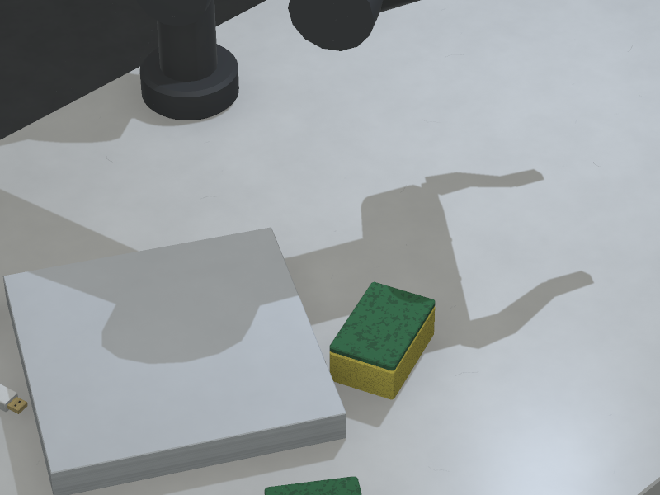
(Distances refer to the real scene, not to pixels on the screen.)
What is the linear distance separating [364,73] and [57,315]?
1.558 feet

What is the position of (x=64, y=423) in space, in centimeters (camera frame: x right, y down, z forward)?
(-21.3, 14.1, 165.7)

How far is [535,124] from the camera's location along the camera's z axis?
200.6 centimetres

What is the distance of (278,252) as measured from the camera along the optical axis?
5.959 ft

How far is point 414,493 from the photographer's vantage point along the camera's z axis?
1.637 meters

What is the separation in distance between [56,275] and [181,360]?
15.8 cm

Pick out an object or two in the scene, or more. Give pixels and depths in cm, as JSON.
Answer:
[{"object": "box", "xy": [170, 361], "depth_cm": 171.1}]

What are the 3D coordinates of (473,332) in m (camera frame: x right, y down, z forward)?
(0.123, 0.074, 1.779)

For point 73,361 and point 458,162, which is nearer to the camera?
point 73,361

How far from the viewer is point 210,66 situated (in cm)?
200.4

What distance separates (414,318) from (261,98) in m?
0.395

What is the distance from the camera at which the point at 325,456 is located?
65.69 inches

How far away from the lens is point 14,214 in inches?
74.96

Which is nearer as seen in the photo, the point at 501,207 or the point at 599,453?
the point at 599,453

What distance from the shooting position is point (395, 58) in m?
2.091

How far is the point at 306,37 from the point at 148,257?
9.68 inches

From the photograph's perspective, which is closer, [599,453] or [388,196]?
[599,453]

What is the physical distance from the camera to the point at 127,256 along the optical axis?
1.813 m
